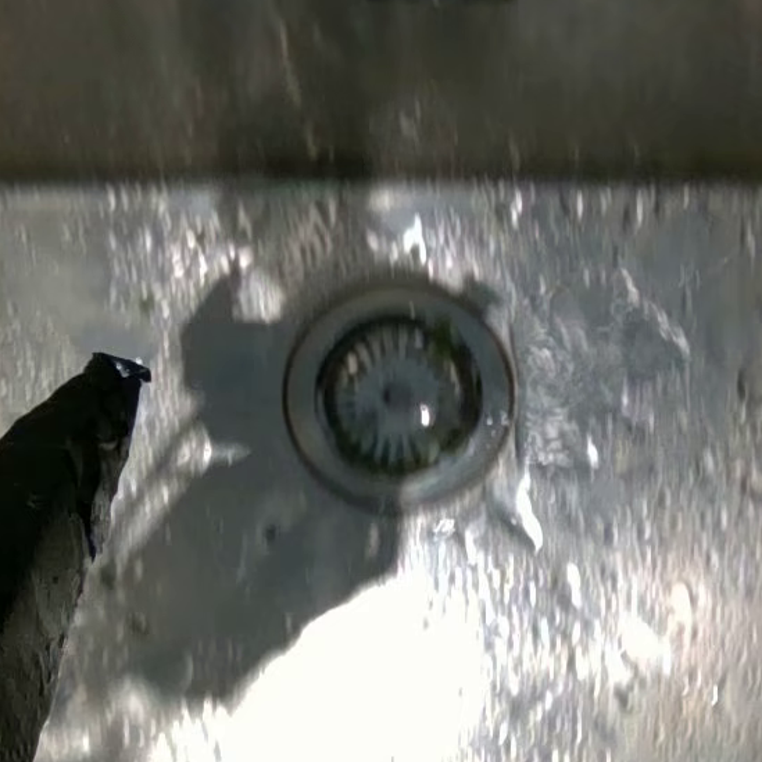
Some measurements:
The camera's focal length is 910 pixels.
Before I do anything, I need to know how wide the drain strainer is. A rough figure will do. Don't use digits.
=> eleven centimetres
